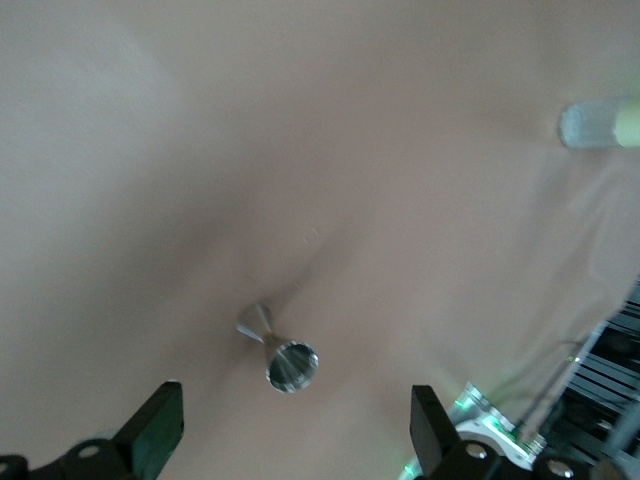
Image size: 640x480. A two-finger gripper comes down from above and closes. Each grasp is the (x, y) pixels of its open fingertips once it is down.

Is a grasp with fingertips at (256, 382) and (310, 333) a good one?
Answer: Yes

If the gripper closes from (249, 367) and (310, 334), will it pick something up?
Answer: Yes

